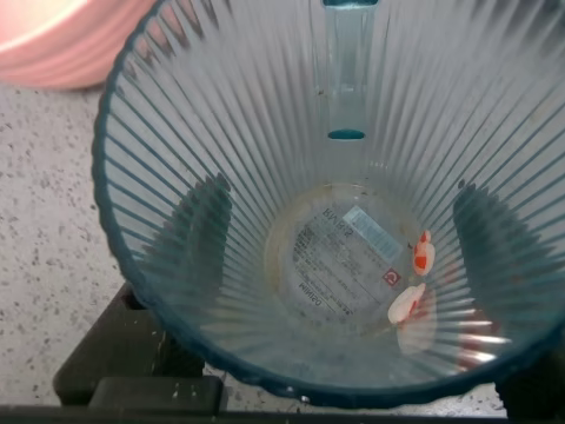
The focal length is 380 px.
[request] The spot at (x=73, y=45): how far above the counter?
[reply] Its height is 0.060 m.
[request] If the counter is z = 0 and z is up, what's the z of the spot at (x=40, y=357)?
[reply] It's 0.000 m up.
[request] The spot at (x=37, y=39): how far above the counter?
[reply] It's 0.071 m up.
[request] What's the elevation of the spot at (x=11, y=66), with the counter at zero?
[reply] Its height is 0.063 m.
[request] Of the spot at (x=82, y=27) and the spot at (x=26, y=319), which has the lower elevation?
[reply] The spot at (x=26, y=319) is lower.
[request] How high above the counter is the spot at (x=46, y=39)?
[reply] Its height is 0.069 m.
